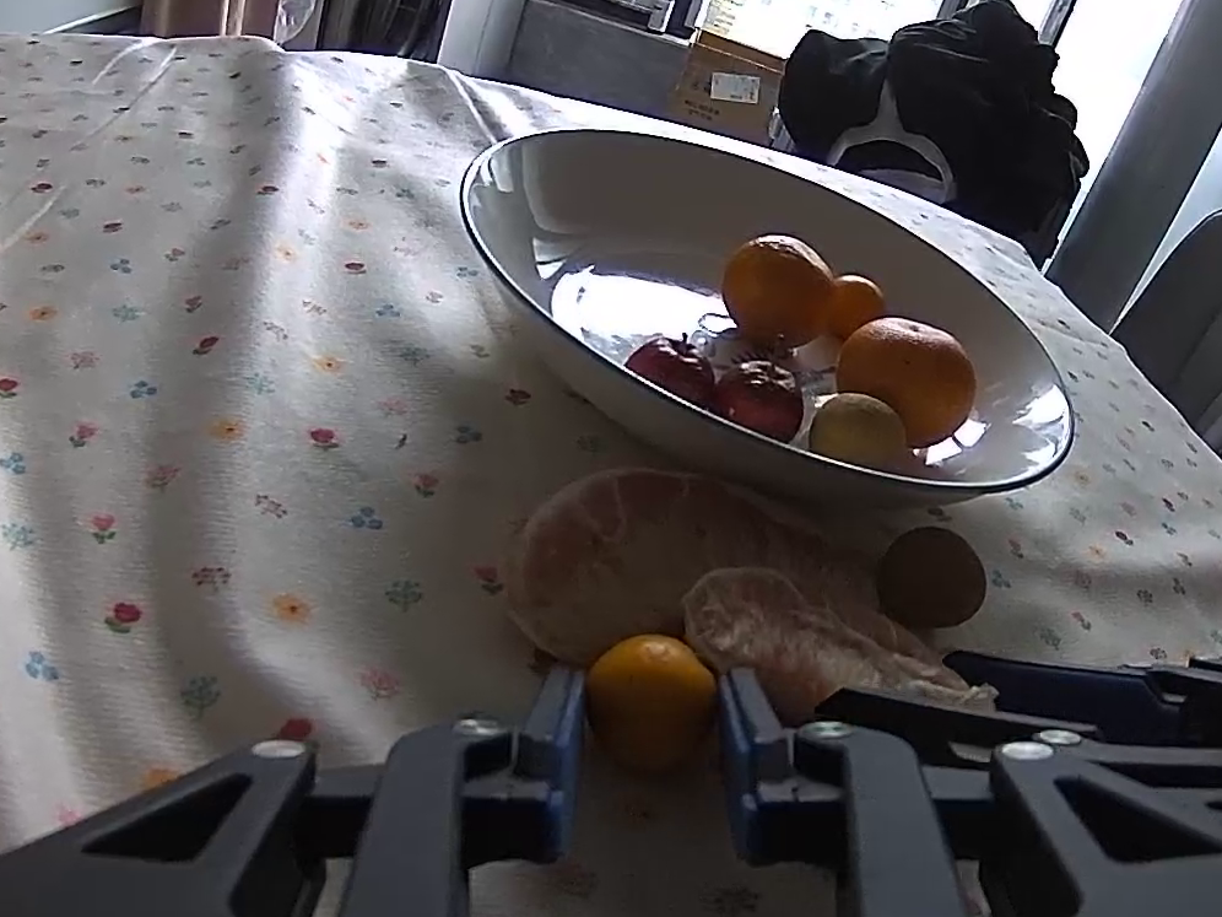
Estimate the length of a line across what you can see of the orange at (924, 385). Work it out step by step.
True size ≈ 4.3 cm
Edges: (855, 332), (966, 418)
Size in pixels = √((966 - 855)² + (418 - 332)²) = 140 px
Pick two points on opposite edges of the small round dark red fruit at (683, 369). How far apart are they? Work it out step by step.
True size ≈ 2.3 cm
Edges: (639, 346), (715, 386)
Size in pixels = √((715 - 639)² + (386 - 346)²) = 86 px
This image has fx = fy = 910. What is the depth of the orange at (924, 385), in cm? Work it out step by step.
Depth = focal length × true size / size in pixels = 910 × 4.3 / 140 = 27.9 cm
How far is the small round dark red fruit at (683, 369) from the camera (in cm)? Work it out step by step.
Depth = focal length × true size / size in pixels = 910 × 2.3 / 86 = 24.3 cm
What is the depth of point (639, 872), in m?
0.15
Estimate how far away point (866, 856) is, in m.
0.07
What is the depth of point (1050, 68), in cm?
110.9
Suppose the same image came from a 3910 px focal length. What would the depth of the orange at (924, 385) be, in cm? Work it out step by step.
Depth = focal length × true size / size in pixels = 3910 × 4.3 / 140 = 120.1 cm
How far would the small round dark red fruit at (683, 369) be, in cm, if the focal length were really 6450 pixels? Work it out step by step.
Depth = focal length × true size / size in pixels = 6450 × 2.3 / 86 = 172.5 cm
